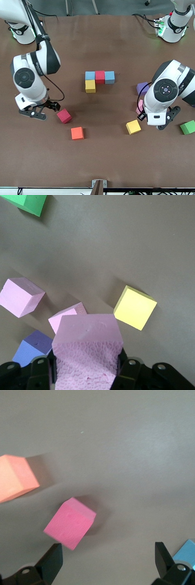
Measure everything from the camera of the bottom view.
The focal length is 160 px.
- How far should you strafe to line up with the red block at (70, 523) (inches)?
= 2.8 to the left
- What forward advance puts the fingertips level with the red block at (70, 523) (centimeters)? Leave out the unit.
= 9.8
